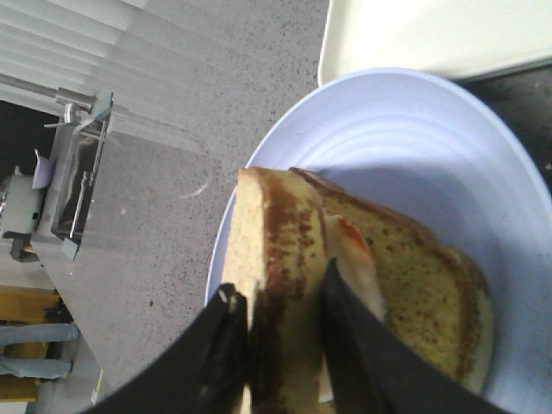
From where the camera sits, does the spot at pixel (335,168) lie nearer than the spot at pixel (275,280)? No
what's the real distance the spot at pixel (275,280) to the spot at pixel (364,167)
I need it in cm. 14.5
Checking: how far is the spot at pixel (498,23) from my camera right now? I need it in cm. 17.8
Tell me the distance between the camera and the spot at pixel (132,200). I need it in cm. 59.5
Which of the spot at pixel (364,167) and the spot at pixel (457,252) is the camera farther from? spot at pixel (364,167)
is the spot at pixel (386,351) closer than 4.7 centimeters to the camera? No
